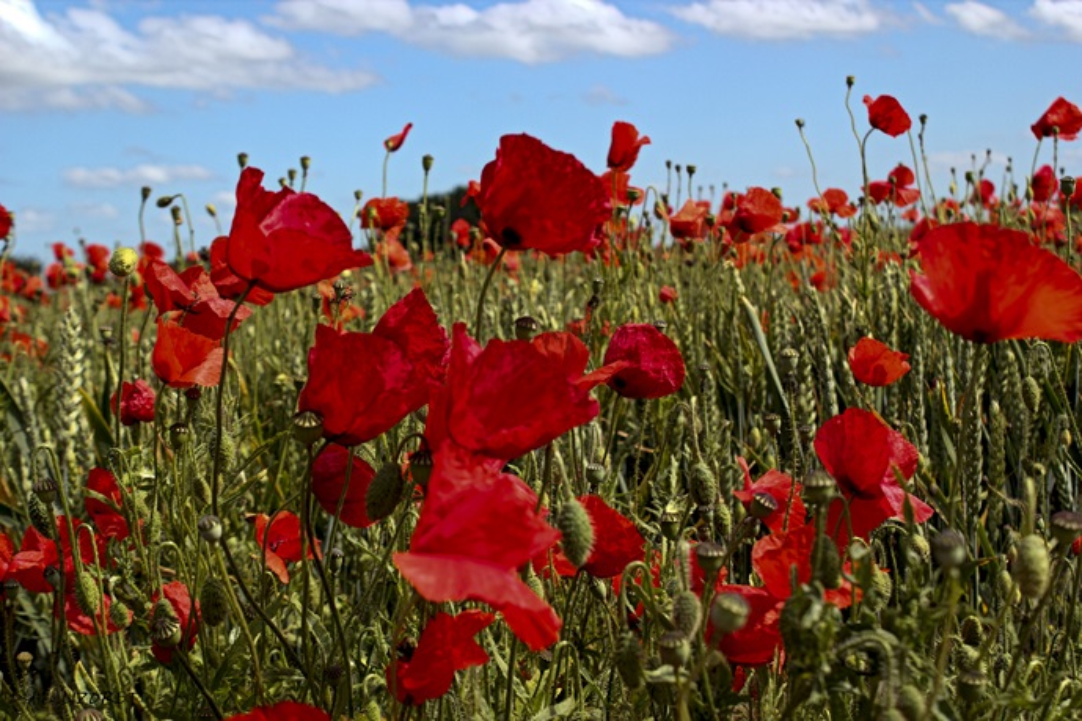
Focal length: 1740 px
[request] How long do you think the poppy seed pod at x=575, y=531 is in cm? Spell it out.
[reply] Two centimetres
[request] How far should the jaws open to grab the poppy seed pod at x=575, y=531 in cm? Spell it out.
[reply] One centimetre
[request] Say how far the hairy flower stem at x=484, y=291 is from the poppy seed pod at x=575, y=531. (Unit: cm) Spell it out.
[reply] Ten centimetres
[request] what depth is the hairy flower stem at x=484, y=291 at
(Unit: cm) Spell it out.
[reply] Sixty-one centimetres
